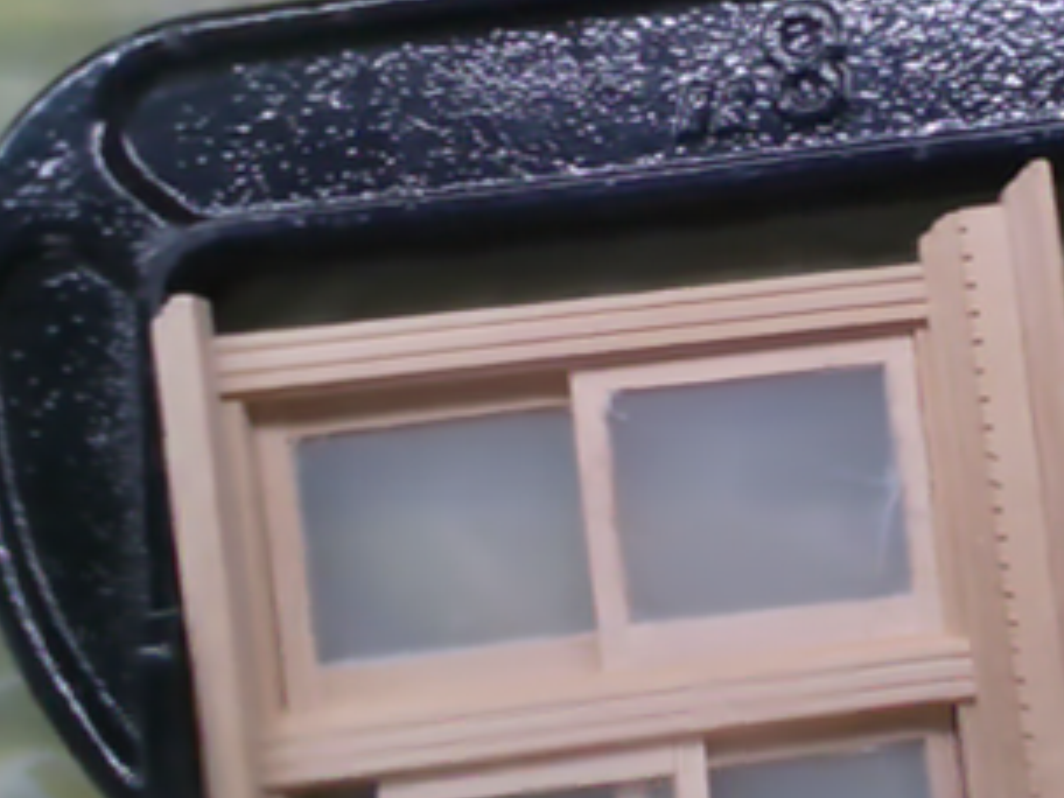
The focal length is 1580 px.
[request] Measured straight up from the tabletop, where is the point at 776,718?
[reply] 0.7 in.
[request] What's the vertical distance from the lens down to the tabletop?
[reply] 10.9 in.
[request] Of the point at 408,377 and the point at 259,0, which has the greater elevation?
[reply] The point at 408,377.
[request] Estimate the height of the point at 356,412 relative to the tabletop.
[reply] 0.7 in.
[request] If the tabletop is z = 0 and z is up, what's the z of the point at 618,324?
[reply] 0.8 in.
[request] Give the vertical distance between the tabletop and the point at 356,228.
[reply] 0.6 in.
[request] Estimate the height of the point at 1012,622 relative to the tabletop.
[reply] 0.8 in.
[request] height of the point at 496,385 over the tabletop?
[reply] 0.6 in.
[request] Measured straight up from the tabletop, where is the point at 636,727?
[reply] 0.8 in.
